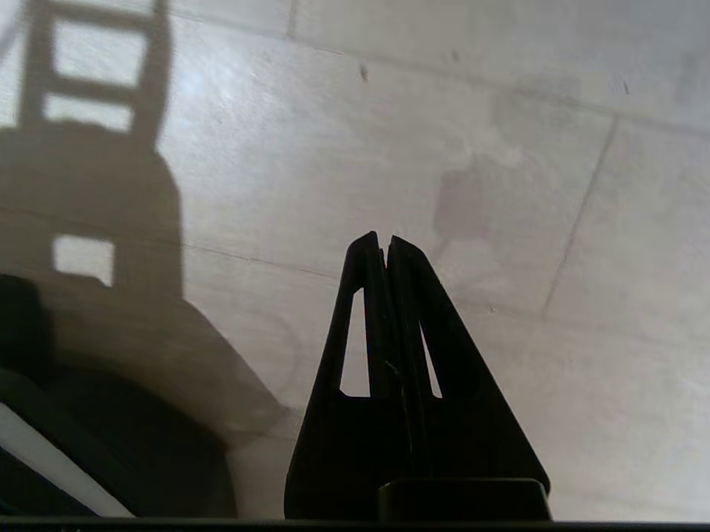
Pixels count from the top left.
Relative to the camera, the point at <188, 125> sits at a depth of 42cm.
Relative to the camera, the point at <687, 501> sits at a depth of 57cm.
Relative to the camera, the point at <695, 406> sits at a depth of 52cm.
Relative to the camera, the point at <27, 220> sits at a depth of 45cm.
